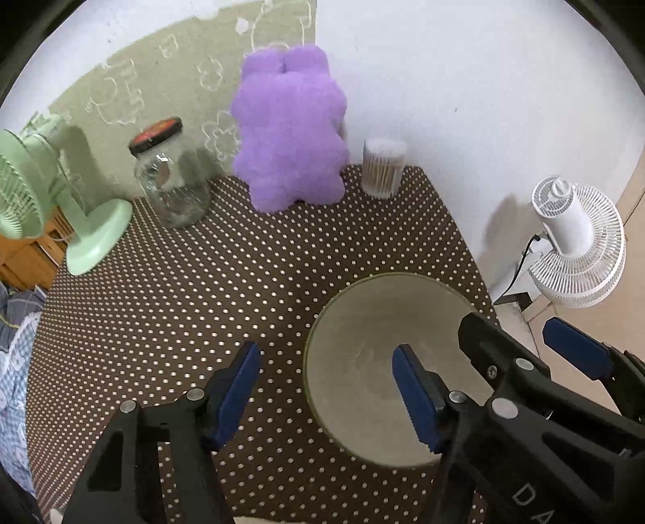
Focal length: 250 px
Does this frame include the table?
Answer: Yes.
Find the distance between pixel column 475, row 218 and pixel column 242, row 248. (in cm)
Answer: Between pixel column 475, row 218 and pixel column 242, row 248, the distance is 52.7 cm.
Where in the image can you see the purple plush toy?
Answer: column 288, row 133
